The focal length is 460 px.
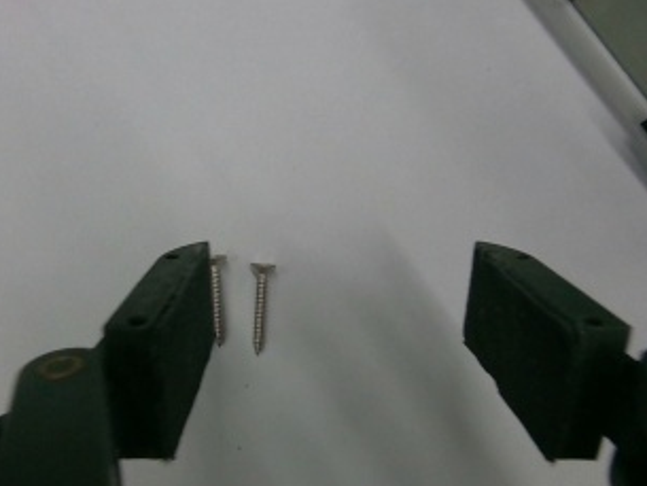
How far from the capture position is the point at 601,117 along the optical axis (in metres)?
0.145

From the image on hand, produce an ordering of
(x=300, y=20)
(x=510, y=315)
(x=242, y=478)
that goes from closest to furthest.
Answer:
(x=510, y=315), (x=242, y=478), (x=300, y=20)

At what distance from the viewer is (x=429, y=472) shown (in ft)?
0.405

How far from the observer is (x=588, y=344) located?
6.4 cm

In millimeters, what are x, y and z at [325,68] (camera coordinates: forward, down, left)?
(140, -53, -1)

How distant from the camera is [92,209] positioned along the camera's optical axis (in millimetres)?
126

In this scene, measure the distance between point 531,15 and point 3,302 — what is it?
0.178 meters

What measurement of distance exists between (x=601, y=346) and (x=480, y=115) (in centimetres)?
9.4

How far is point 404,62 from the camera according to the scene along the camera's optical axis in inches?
5.60

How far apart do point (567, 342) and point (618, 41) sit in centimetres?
11.9

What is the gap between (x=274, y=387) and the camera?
0.123m

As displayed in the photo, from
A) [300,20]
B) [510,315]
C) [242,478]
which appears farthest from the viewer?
[300,20]

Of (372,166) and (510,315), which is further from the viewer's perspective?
(372,166)

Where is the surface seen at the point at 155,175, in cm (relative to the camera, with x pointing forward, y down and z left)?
(13.0, -1.9, 4.8)

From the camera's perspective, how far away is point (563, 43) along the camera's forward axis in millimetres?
148

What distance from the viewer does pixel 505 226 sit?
0.136 m

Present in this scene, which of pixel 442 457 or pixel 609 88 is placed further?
pixel 609 88

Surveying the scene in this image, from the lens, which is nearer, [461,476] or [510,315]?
[510,315]

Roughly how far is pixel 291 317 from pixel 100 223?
0.059m

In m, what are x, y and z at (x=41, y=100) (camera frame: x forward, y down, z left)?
(0.130, -0.042, 0.083)

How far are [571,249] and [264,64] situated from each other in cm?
10.6

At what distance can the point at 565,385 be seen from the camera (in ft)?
0.219
